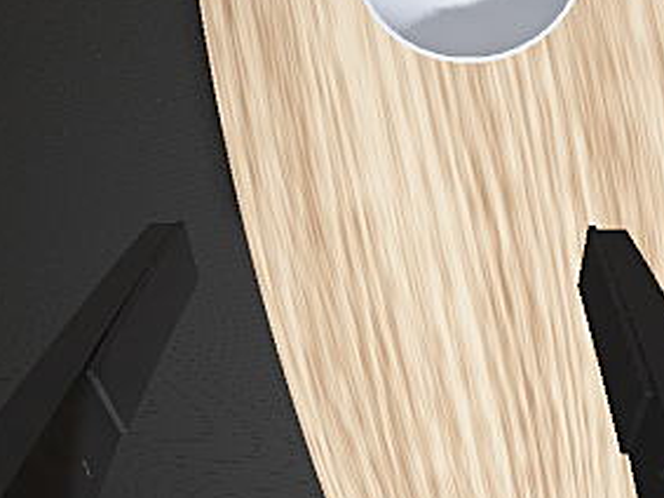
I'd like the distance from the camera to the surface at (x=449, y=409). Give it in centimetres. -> Its depth is about 44.2 cm.
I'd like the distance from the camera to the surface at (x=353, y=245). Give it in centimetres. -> Its depth is about 43.2 cm.
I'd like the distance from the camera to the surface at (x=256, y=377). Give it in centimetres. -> Its depth is about 150.7 cm.
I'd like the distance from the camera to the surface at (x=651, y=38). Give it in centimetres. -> Its depth is about 33.5 cm.
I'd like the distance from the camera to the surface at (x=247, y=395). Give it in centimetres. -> Its depth is about 153.2 cm.
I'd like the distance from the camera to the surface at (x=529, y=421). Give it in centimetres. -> Its depth is about 42.5 cm.
